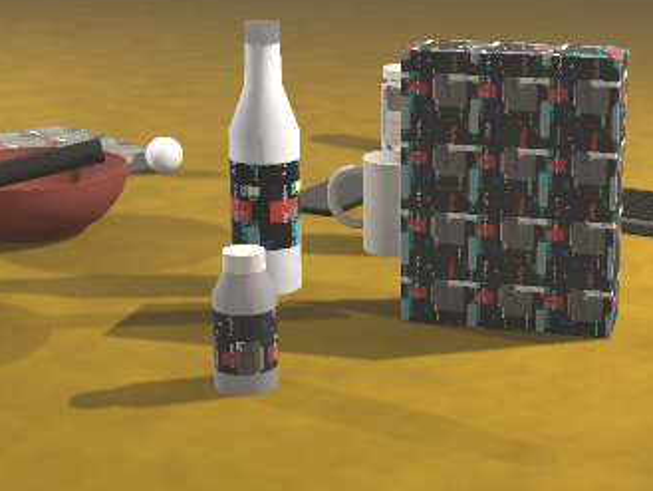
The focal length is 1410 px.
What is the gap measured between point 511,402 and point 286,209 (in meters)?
0.31

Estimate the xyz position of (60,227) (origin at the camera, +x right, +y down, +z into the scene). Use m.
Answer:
(-0.251, -0.018, 1.364)

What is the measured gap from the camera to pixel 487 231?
3.626 feet

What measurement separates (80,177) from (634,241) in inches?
22.68

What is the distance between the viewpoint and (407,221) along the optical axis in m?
1.12

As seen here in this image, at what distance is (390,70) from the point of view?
5.701 ft

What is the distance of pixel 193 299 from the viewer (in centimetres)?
121.4

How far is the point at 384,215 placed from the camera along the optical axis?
1318 millimetres

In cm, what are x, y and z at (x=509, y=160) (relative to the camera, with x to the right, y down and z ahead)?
(14.2, -6.6, 108.4)

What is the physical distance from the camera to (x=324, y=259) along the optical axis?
1.32 meters

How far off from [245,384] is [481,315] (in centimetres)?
22.3

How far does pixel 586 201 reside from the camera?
1.07 metres

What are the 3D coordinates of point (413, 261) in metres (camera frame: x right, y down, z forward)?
(0.070, 0.013, 1.130)

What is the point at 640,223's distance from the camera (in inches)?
54.36

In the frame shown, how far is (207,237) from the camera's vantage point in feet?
4.60
